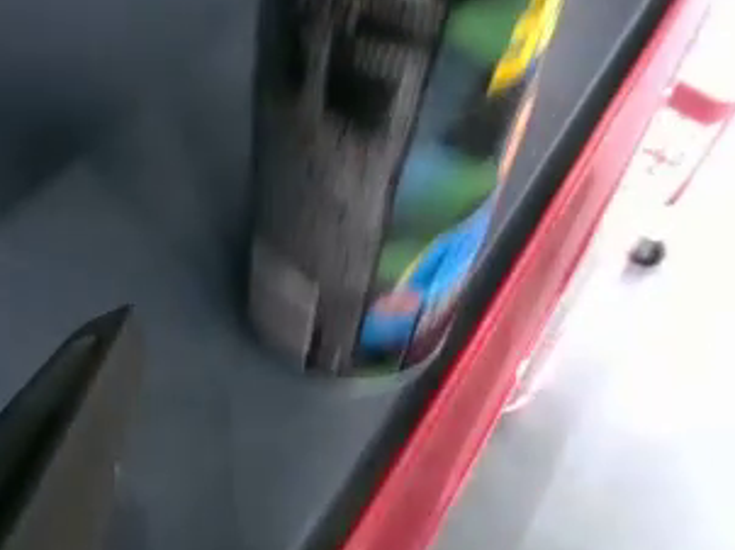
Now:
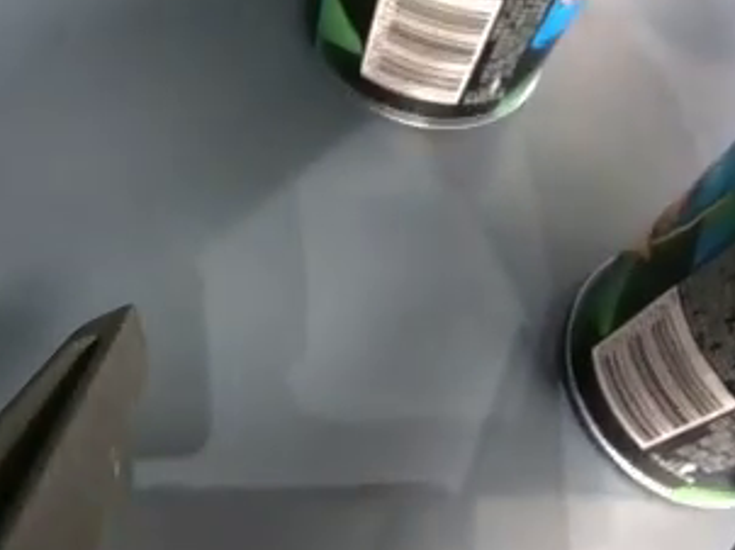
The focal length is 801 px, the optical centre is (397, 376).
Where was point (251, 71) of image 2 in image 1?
out of view
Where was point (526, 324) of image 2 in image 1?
[223, 277]
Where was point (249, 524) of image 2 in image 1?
hidden
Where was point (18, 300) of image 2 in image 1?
out of view
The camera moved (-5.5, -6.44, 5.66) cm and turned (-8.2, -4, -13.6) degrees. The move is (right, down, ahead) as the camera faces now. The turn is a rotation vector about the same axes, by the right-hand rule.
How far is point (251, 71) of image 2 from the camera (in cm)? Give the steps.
Match in image 1: out of view, so can't triangulate
Depth by eye: about 19.9 cm
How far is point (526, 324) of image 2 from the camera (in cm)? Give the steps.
Match in image 1: (223, 277)
Lens distortion: small
With the camera's turn undone = (223, 277) rotated by (8.2, 4, 13.6) degrees = (318, 128)
Disparity in x = 318 - 526 = -208 px
Pixels from centre = 318 - 397 = -79 px
Depth = (focal length * move right - pixels from centre * move ahead) / disparity = (801 * (-5.5) - (-79) * 5.66) / (-208) = (-4405.5 - (-447.14)) / (-208) = -3958.36 / (-208) = 19.0 cm
